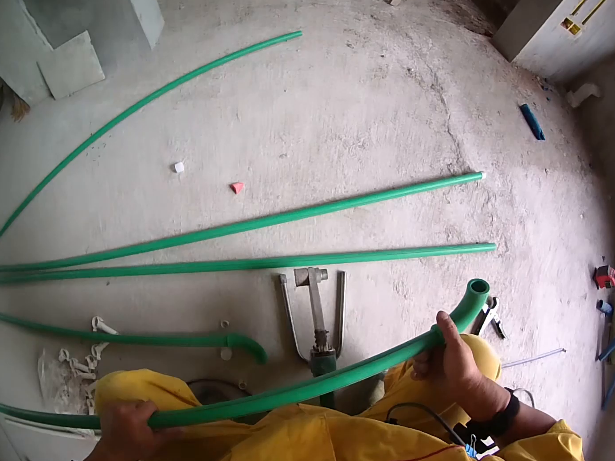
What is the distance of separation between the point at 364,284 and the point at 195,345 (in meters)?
0.47

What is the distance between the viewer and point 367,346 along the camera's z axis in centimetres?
65.9

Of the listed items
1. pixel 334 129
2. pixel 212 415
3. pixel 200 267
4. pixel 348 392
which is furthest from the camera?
pixel 334 129

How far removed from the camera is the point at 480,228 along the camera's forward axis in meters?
0.74

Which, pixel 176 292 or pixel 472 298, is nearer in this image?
pixel 472 298

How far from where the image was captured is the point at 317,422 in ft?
0.87

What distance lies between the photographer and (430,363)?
0.34 metres

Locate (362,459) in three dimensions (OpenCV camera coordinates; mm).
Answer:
(53, 237, 205)

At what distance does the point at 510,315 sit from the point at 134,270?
3.814 feet

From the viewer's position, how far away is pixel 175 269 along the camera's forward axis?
2.193 feet

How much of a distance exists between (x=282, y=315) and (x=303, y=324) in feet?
0.19

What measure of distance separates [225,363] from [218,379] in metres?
0.06

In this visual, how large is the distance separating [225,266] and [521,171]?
3.565 feet

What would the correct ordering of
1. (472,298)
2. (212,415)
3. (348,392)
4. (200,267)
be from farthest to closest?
(200,267), (348,392), (472,298), (212,415)

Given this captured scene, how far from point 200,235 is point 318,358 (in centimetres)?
44.2

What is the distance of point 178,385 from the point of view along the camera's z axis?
37.7 cm

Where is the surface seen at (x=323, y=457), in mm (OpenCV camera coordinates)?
(13, 239, 214)

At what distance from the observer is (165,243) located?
2.294 ft

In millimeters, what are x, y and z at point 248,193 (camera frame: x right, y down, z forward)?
(-159, -100, 724)

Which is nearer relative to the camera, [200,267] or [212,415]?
[212,415]

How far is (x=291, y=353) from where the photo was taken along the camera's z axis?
2.084 ft

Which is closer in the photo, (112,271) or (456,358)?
(456,358)

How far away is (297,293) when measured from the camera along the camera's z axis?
0.68 meters
